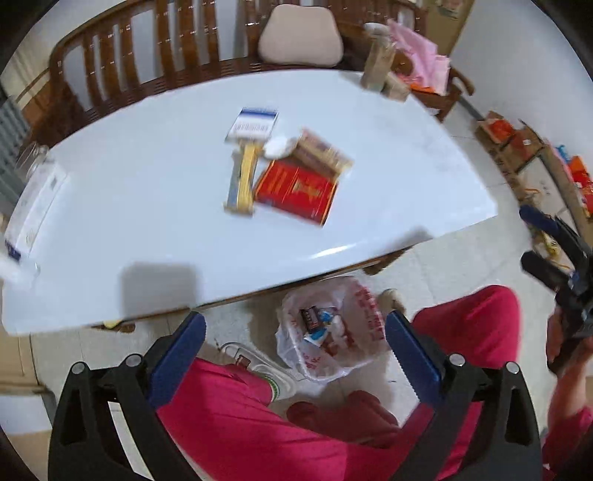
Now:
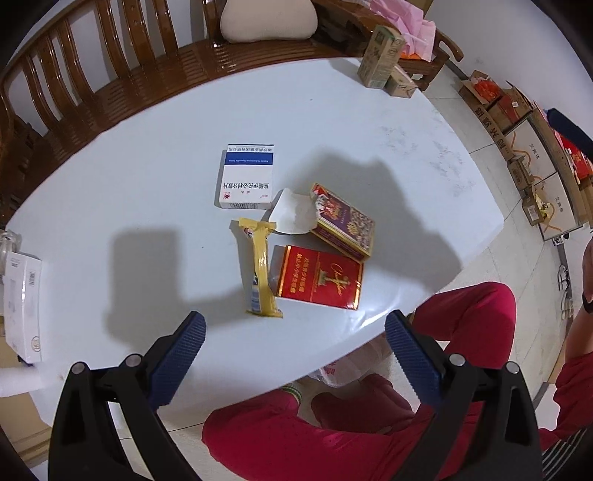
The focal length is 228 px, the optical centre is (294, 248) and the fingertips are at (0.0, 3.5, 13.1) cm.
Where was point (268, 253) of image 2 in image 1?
[254, 164]
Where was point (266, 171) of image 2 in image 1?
[268, 121]
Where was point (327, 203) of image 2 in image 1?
[310, 137]
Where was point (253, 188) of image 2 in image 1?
[255, 129]
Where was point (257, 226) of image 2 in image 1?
[251, 146]
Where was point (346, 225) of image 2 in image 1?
[323, 151]
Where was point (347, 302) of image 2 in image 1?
[315, 213]
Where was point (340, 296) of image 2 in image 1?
[310, 206]
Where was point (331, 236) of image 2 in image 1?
[308, 154]
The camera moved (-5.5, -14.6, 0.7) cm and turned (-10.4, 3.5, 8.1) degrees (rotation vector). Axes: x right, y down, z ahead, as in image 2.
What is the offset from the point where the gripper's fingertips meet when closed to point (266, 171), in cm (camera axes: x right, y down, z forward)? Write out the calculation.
Match in image 1: (268, 121)
Lens distortion: too large to triangulate
Depth by eye ≈ 25.8 cm
Right of the camera ≈ -3.3 cm
Down from the camera ≈ -9.2 cm
Offset = (right, down, depth) - fingertips = (-3.3, -9.2, 25.8) - (0.0, 3.5, 13.1) = (-3.3, -12.7, 12.7) cm
If I closed now, would that point be between the fingertips? no
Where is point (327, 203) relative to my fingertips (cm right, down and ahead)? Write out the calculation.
Match in image 1: (310, 137)
Lens distortion: too large to triangulate
Depth by eye ≈ 23.8 cm
Right of the camera ≈ 3.5 cm
Down from the camera ≈ -4.9 cm
Offset = (right, down, depth) - fingertips = (3.5, -4.9, 23.8) - (0.0, 3.5, 13.1) = (3.5, -8.4, 10.7) cm
If I closed now, would that point be between the fingertips? no
